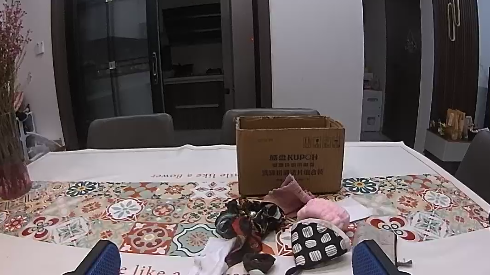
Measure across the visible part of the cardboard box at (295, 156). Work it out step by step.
Real span ≈ 22.6 cm
Opposite edges: (237, 156), (343, 156)
Span in pixels = 343 - 237 = 106 px
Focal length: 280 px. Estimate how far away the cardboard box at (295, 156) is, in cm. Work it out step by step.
Distance = focal length · real span / span in pixels = 280 · 22.6 / 106 = 59.7 cm
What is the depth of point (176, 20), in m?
3.483
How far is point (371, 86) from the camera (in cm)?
359.7
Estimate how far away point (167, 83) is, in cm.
356.0
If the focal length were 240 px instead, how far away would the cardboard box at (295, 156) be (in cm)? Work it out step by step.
Distance = focal length · real span / span in pixels = 240 · 22.6 / 106 = 51.2 cm
